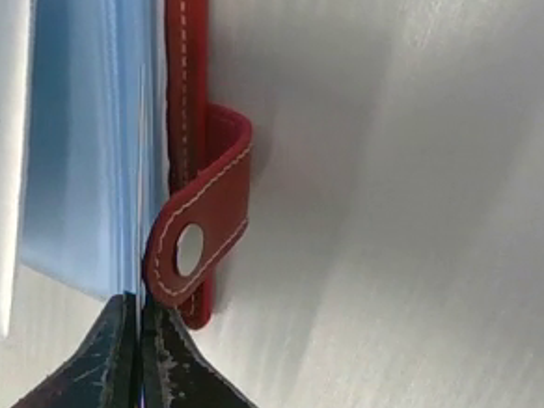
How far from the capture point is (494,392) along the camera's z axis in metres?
0.156

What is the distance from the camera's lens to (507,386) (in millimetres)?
154

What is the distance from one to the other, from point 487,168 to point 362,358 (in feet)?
0.185

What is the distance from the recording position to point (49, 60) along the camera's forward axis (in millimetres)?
156

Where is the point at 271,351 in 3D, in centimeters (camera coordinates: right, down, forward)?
(-0.1, 3.7, 18.6)

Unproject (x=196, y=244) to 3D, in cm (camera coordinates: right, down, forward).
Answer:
(-1.5, 0.8, 13.9)

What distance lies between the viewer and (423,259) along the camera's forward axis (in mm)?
152

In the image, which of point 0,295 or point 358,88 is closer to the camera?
point 358,88

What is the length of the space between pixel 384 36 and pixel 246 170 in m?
0.037

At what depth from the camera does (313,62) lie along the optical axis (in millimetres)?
145

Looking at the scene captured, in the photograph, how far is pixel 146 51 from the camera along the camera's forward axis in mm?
145

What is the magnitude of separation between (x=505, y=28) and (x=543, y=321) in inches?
2.17

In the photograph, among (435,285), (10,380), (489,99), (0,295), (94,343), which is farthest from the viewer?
(10,380)

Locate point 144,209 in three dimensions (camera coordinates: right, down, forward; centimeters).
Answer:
(-2.8, 0.1, 15.9)

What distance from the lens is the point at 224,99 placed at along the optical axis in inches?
6.32

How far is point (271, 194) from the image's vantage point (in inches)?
6.48

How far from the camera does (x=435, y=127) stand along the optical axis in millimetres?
139

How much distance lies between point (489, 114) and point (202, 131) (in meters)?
0.058

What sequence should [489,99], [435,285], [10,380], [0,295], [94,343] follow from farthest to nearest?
[10,380], [0,295], [435,285], [489,99], [94,343]

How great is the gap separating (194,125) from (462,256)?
0.060 m

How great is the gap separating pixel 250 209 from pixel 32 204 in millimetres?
57

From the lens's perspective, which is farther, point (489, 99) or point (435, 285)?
point (435, 285)
